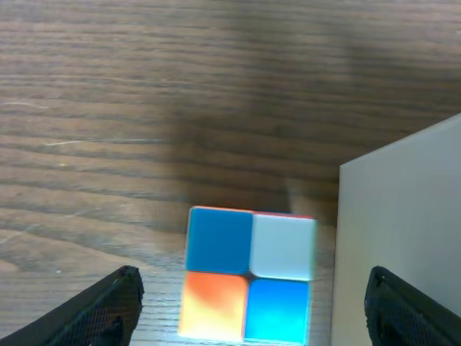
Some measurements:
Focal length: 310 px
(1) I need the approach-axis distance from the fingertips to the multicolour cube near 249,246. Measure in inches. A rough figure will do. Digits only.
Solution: 1
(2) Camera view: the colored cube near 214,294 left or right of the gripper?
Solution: left
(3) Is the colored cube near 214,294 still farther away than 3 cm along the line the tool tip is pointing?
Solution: No.
